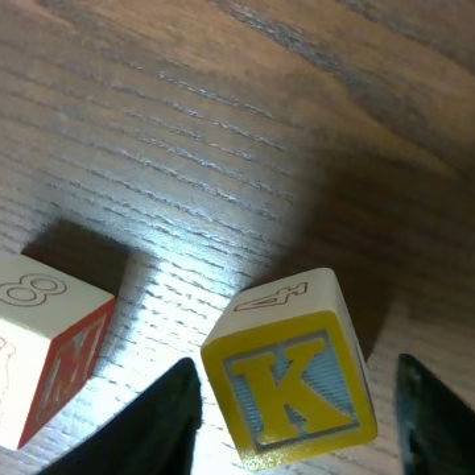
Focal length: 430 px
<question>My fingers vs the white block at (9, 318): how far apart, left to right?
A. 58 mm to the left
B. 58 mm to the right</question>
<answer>A</answer>
